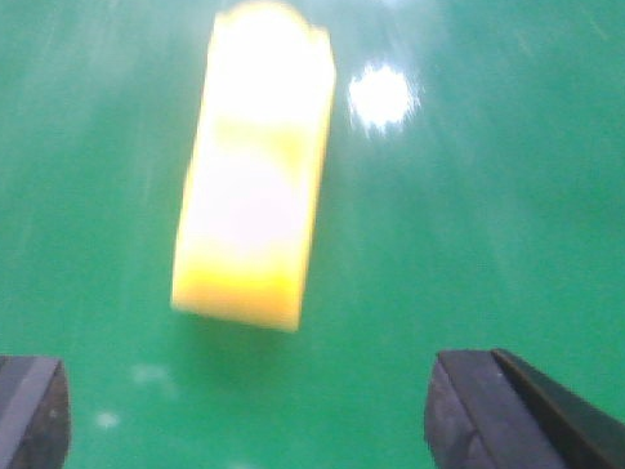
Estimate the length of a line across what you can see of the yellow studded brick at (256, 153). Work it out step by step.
Actual size ≈ 10.3 cm
Opposite edges: (232, 319), (279, 2)
Size in pixels = √((279 - 232)² + (319 - 2)²) = 320 px
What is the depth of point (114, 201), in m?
0.202
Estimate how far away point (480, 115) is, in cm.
20.3
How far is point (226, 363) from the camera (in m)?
0.195
